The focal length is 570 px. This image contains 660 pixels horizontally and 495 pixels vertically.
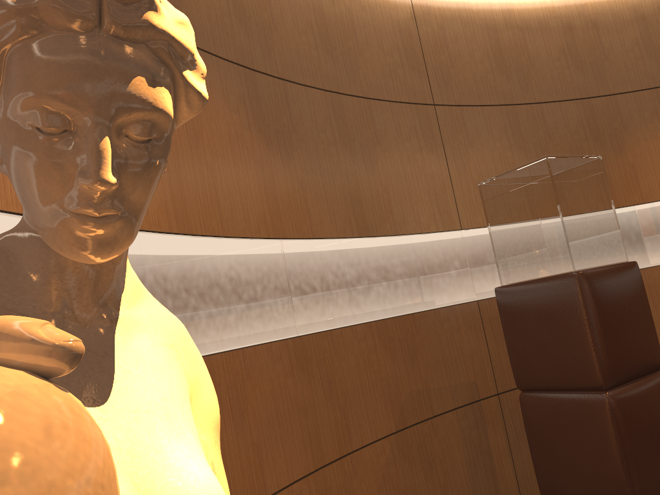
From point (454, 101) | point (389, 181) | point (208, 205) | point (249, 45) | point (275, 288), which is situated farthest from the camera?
point (454, 101)

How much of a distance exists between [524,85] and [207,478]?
3.62 meters

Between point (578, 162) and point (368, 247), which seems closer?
point (578, 162)

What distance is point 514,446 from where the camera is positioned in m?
3.07

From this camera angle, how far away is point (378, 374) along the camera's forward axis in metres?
2.62

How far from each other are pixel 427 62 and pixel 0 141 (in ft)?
10.4

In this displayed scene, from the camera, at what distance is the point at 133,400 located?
1.62 ft

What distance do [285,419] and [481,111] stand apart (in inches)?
89.2

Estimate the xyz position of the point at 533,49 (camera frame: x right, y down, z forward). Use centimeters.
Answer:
(132, -128, 370)

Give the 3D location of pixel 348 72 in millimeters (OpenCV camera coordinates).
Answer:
(95, -908, 2965)

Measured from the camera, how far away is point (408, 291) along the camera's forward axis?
2900 mm

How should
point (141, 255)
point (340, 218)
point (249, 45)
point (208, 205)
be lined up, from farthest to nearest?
1. point (340, 218)
2. point (249, 45)
3. point (208, 205)
4. point (141, 255)

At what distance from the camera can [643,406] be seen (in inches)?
91.5

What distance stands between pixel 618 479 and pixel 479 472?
0.81 m

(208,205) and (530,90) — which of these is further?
(530,90)

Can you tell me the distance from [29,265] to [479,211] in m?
3.04

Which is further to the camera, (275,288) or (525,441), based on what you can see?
(525,441)

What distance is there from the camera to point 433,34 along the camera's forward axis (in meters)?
3.43

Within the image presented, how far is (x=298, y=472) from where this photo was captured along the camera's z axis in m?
2.11

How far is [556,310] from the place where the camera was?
2.39 metres

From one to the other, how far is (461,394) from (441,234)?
0.85m

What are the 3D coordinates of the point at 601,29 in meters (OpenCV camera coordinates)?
(1.82, -1.46, 3.82)

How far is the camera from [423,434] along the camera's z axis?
8.97 feet
